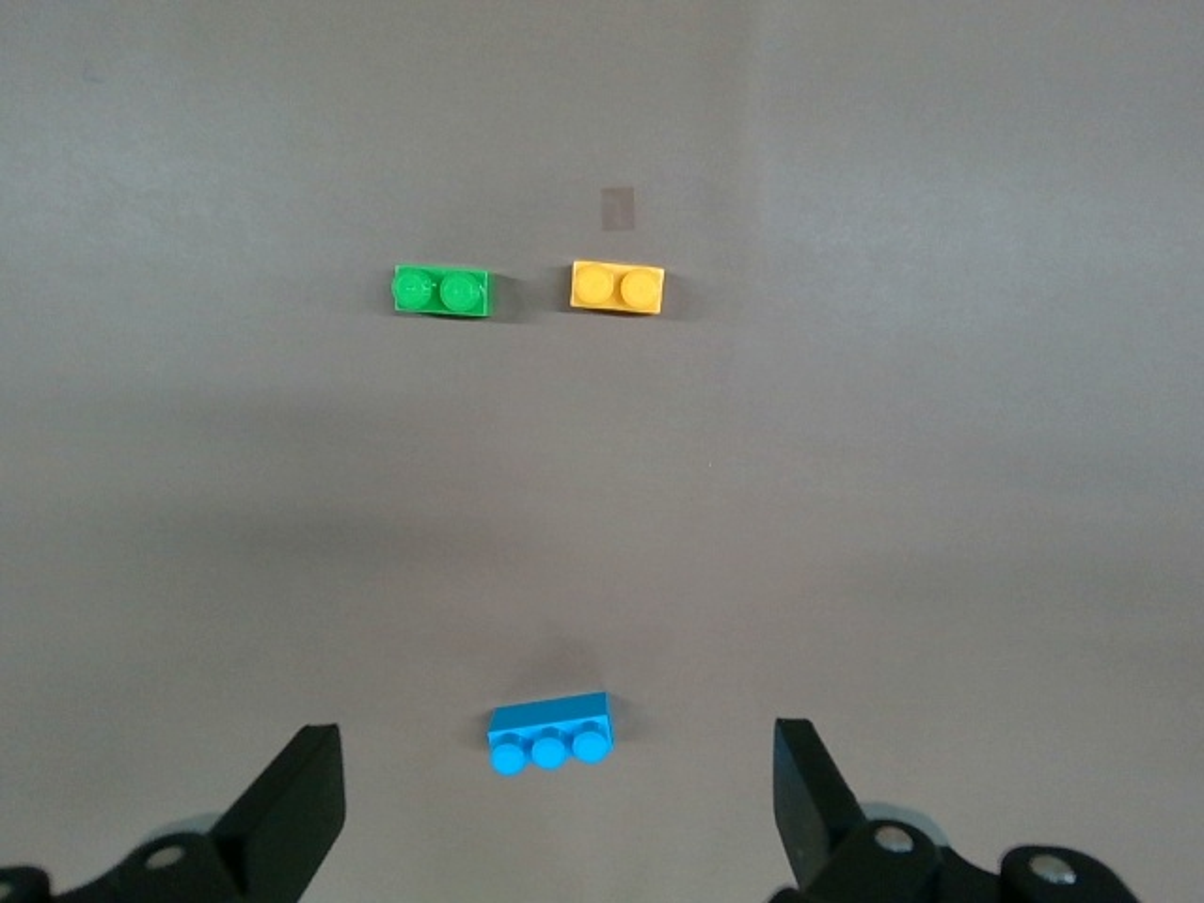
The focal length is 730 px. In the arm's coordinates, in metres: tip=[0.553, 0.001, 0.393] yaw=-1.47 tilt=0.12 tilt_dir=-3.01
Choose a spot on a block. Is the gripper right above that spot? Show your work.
Block: at (550, 732)
Where the gripper would land: (592, 432)
Gap right in the picture ≈ -0.038 m
Gap up in the picture ≈ -0.232 m
Picture right, in the arm's axes = (cos(yaw), sin(yaw)) = (cos(-1.47), sin(-1.47)) = (0.101, -0.995)
Picture up, in the arm's axes = (-sin(yaw), cos(yaw)) = (0.995, 0.101)
Move = gap right · picture right + gap up · picture up = -0.038 · (0.101, -0.995) + (-0.232) · (0.995, 0.101) = (-0.235, 0.014) m
Target = tip + move = (0.553, 0.001) + (-0.235, 0.014) = (0.318, 0.015) m
Distance to move = √((-0.235)² + 0.014²) = 0.235 m
Lined up (within 0.02 m)? 0.235 ≥ 0.02, so no
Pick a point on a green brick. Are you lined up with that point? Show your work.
Green brick: at (424, 290)
Where the gripper would land: (592, 432)
Gap right in the picture ≈ -0.109 m
Gap up in the picture ≈ 0.106 m
Picture right, in the arm's axes = (cos(yaw), sin(yaw)) = (cos(-1.47), sin(-1.47)) = (0.101, -0.995)
Picture up, in the arm's axes = (-sin(yaw), cos(yaw)) = (0.995, 0.101)
Move = gap right · picture right + gap up · picture up = -0.109 · (0.101, -0.995) + 0.106 · (0.995, 0.101) = (0.094, 0.119) m
Target = tip + move = (0.553, 0.001) + (0.094, 0.119) = (0.647, 0.120) m
Distance to move = √(0.094² + 0.119²) = 0.152 m
Lined up (within 0.02 m)? 0.152 ≥ 0.02, so no
